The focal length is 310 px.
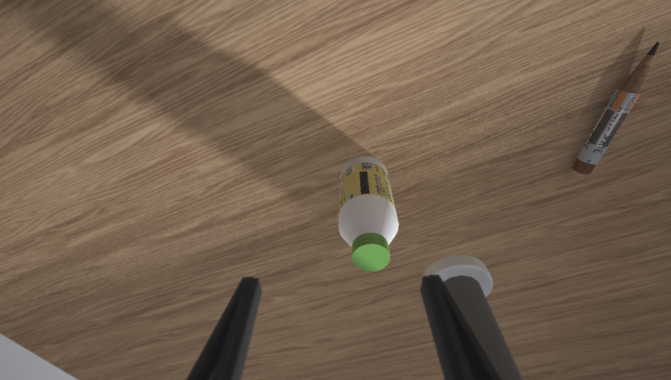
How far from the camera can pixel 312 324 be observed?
0.500 m

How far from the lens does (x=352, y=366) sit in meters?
0.564

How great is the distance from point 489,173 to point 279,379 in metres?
0.540

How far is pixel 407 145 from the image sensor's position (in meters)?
0.325

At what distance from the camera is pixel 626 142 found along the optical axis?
316 millimetres

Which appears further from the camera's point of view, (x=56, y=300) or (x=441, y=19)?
(x=56, y=300)

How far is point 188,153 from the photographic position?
0.339m

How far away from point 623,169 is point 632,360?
41.3 centimetres

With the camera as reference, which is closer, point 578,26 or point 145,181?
point 578,26

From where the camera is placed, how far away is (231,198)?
1.215 feet

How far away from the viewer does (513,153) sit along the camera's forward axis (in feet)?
1.071

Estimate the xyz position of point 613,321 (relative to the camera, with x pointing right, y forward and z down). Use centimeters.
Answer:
(42.4, 47.1, 20.0)

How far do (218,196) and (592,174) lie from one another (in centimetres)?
42.2

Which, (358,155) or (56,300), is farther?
(56,300)

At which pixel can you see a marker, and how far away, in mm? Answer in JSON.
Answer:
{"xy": [613, 117], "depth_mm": 287}

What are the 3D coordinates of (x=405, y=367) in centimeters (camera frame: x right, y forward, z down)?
(12.5, 56.0, 32.1)

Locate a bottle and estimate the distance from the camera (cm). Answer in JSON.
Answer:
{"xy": [367, 212], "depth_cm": 25.6}

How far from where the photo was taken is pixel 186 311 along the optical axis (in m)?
0.492

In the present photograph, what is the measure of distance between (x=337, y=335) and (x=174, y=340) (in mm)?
285
